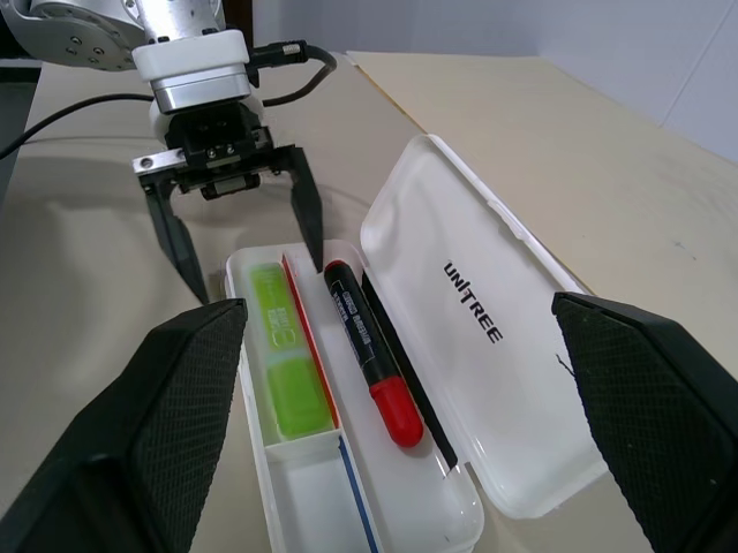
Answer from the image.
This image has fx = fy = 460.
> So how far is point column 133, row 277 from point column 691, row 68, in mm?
approx. 751 millimetres
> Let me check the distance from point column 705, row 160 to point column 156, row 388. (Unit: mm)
approx. 698 millimetres
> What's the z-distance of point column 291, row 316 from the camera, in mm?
approx. 256 millimetres
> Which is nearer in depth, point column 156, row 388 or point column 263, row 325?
point column 156, row 388
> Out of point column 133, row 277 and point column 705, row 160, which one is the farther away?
point column 705, row 160
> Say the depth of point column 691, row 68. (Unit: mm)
approx. 626 millimetres
